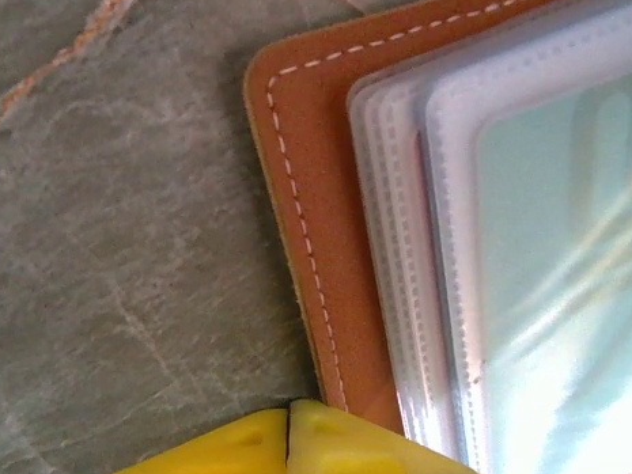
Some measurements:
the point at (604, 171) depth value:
0.076 metres
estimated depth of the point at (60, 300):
0.070 metres
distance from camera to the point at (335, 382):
0.085 metres
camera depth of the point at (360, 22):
0.068 metres
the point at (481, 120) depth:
0.065 metres
